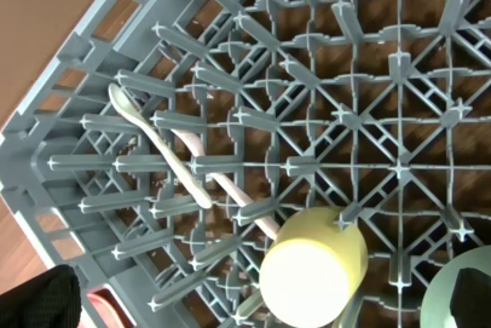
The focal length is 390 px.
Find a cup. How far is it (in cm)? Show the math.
Location: (312, 268)
Edge pixels: (286, 323), (339, 216)
Span in the image = sqrt((339 - 286)^2 + (323 - 216)^2) = 119 px
Actual span: about 7.8 cm
Depth = focal length * actual span / span in the image = 390 * 7.8 / 119 = 25.6 cm
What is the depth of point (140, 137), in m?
0.413
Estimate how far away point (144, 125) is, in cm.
38.2
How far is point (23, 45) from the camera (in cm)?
44.7
